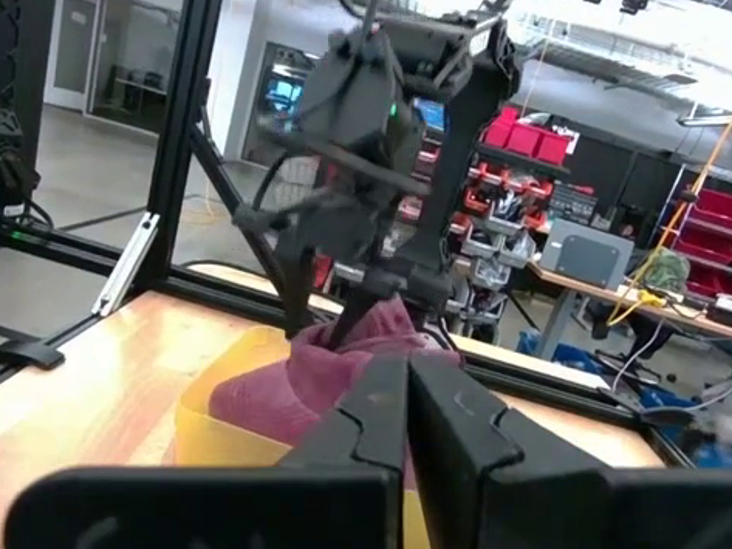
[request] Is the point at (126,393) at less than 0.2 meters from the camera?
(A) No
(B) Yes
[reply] (A) No
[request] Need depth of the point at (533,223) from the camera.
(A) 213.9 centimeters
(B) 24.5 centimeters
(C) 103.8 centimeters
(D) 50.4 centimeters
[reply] (A) 213.9 centimeters
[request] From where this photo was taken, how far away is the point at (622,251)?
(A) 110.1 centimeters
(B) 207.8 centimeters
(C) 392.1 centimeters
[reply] (B) 207.8 centimeters
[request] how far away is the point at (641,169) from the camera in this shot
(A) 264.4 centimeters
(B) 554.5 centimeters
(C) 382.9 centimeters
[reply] (C) 382.9 centimeters
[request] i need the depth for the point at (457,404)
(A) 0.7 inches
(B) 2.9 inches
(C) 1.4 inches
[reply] (B) 2.9 inches
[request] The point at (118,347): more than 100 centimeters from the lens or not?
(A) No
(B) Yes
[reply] (A) No
